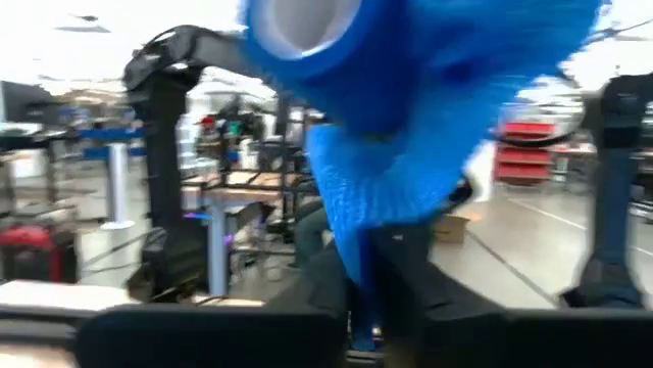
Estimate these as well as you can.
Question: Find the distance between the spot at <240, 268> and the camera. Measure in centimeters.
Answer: 269.0 cm.

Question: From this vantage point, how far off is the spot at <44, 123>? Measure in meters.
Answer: 3.369 m.

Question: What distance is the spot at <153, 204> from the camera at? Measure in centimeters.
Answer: 45.5 cm.

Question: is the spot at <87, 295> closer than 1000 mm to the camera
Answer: Yes.

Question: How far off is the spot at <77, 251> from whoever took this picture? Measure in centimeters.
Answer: 228.6 cm.

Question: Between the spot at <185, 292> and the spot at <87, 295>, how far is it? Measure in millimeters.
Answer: 271 mm.

